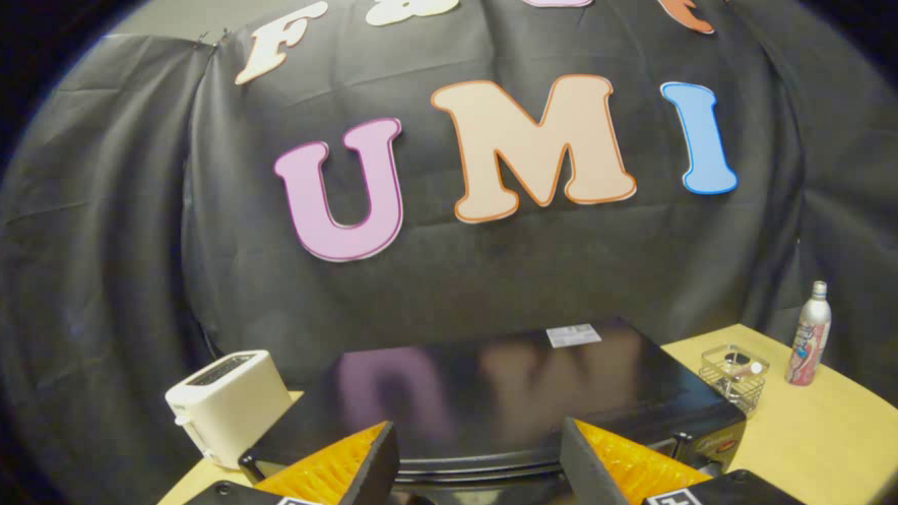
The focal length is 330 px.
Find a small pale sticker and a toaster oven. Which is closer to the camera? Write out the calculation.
Small pale sticker: pixel (572, 335), depth ≈ 32.9 cm
Toaster oven: pixel (484, 395), depth ≈ 23.4 cm
Compare the depths: 23.4 < 32.9
Closer: toaster oven
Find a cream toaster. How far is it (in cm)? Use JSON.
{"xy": [222, 403], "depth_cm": 33.8}
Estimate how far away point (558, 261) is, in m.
0.630
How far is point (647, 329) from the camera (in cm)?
67.2
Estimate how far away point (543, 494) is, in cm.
14.5
